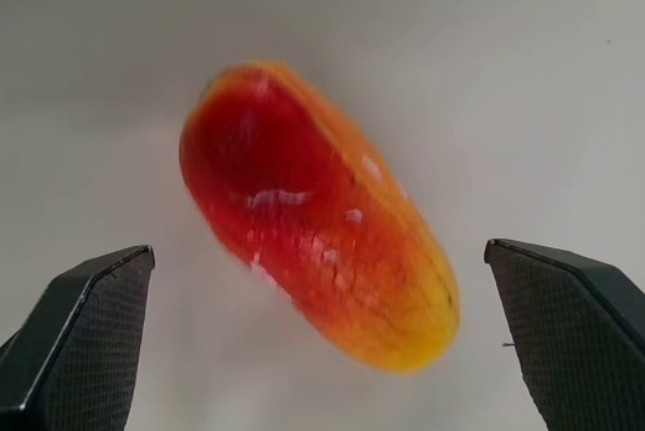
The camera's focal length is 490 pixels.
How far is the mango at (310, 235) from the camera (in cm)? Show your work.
Real size ≈ 4.6 cm
Edges: (271, 279), (381, 156)
Apparent size = √((381 − 271)² + (279 − 156)²) = 165 px
Distance from the camera = focal length × real size / apparent size = 490 × 4.6 / 165 = 13.7 cm
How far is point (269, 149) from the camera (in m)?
0.121
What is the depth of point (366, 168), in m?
0.129
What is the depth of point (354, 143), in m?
0.130
